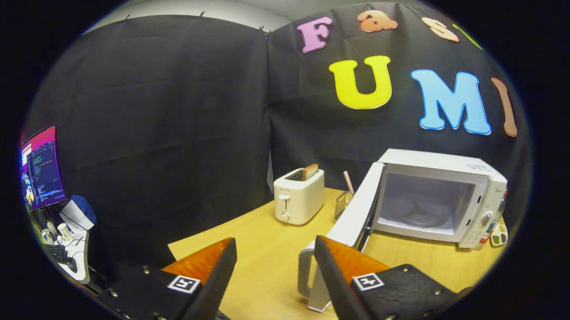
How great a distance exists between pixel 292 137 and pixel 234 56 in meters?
0.662

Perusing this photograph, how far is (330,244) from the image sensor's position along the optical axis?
12.1 cm

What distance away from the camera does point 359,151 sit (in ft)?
2.447

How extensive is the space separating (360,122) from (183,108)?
0.801 metres

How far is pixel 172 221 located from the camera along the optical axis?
65.5 centimetres

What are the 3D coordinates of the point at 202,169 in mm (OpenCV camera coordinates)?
(-394, 46, 766)

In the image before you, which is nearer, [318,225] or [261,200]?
[318,225]

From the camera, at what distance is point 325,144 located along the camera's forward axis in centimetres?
86.3

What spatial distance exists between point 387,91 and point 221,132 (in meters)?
0.809

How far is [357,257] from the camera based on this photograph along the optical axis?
0.314ft

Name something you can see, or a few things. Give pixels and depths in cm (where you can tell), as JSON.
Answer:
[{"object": "white microwave", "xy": [463, 186]}, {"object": "white toaster", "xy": [299, 195], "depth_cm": 49.5}, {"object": "small wire basket", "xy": [342, 203]}, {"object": "wooden table", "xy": [260, 287], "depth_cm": 26.8}, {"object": "handle", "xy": [304, 271]}, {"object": "lit monitor", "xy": [41, 167]}]

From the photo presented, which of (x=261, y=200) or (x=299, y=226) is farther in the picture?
(x=261, y=200)

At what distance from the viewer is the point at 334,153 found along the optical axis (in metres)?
0.834

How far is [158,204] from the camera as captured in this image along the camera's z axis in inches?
24.03

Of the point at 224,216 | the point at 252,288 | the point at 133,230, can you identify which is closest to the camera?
the point at 252,288

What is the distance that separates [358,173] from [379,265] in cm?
73.9

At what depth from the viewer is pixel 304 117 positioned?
3.021 ft

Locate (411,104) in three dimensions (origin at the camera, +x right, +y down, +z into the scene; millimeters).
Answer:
(515, -270, 537)
